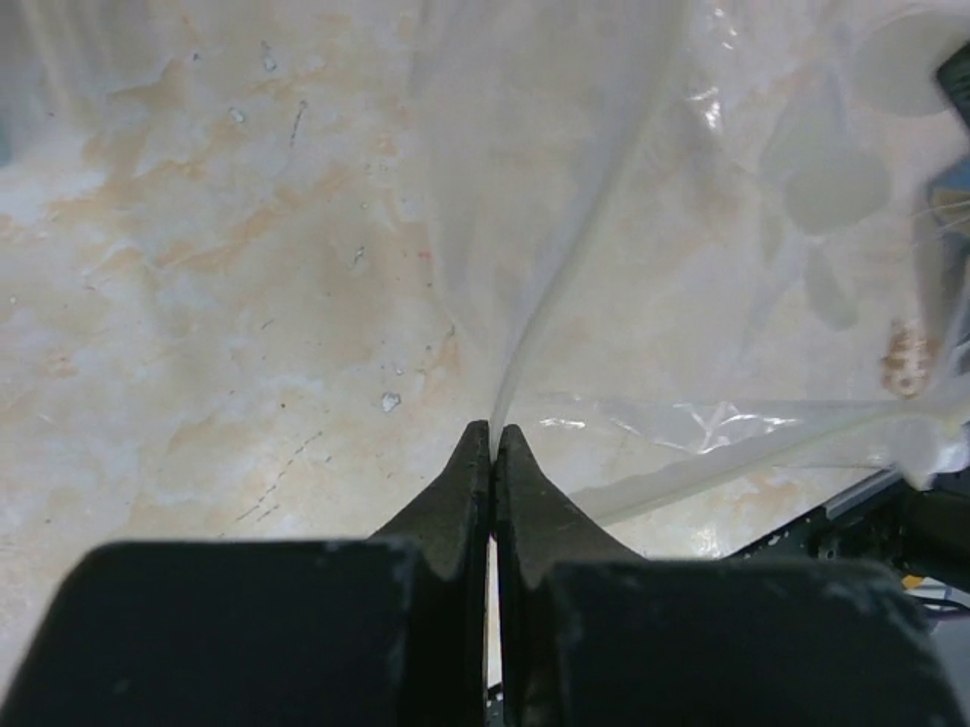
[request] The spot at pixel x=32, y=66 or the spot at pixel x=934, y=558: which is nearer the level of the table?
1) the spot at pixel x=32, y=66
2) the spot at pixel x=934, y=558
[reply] 1
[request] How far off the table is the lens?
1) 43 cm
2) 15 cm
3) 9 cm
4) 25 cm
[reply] 4
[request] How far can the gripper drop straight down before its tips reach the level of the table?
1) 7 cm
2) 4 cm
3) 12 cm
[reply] 3
